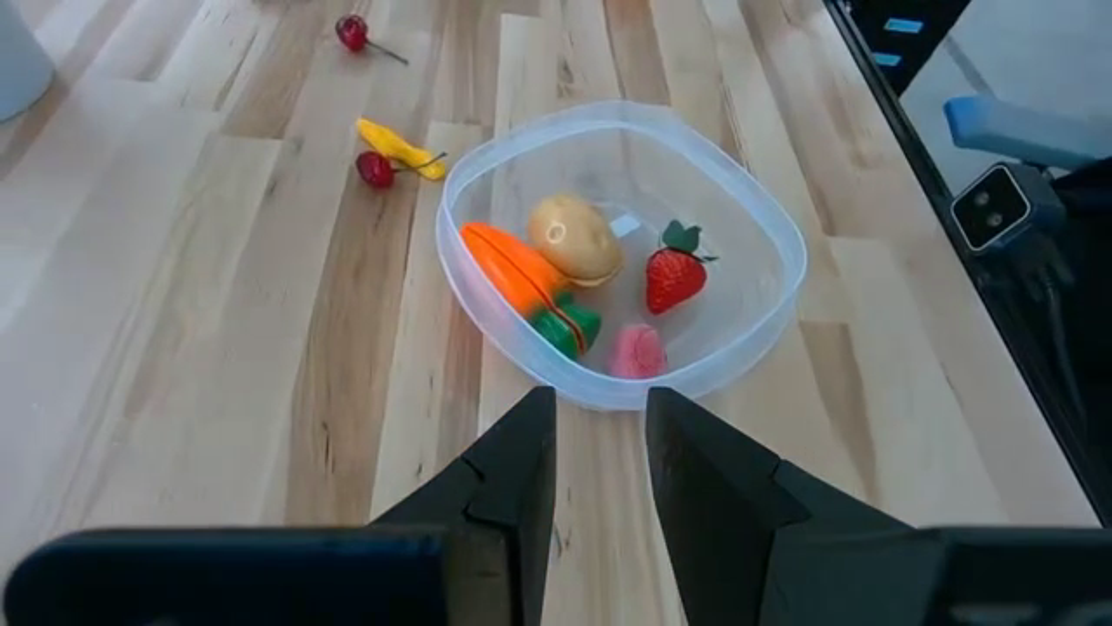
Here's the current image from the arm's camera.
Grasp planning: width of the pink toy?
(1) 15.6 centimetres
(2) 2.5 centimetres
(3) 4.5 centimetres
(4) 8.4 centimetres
(2)
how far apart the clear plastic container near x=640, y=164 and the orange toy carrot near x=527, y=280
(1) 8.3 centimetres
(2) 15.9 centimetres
(2)
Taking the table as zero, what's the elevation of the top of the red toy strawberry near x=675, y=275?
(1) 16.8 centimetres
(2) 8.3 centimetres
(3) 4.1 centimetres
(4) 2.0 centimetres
(3)
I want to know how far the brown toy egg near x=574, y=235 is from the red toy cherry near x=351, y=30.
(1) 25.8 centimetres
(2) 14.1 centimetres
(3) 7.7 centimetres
(1)
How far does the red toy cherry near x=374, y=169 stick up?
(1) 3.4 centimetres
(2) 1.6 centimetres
(2)
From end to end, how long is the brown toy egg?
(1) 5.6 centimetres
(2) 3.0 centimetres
(1)
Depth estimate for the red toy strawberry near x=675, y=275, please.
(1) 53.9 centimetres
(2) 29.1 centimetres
(2)
